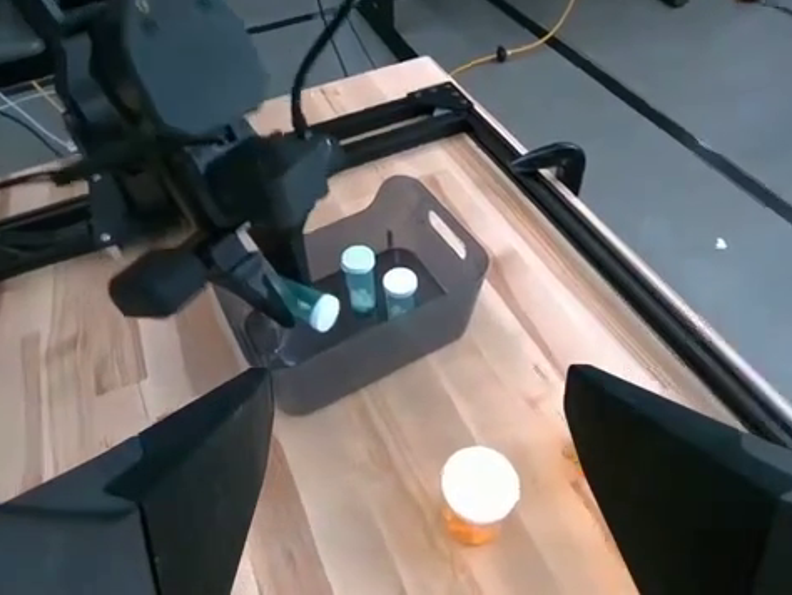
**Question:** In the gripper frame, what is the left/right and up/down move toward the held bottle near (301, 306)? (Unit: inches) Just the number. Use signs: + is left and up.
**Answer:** 2.4, -3.0

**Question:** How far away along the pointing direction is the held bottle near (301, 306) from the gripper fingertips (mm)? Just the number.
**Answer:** 230

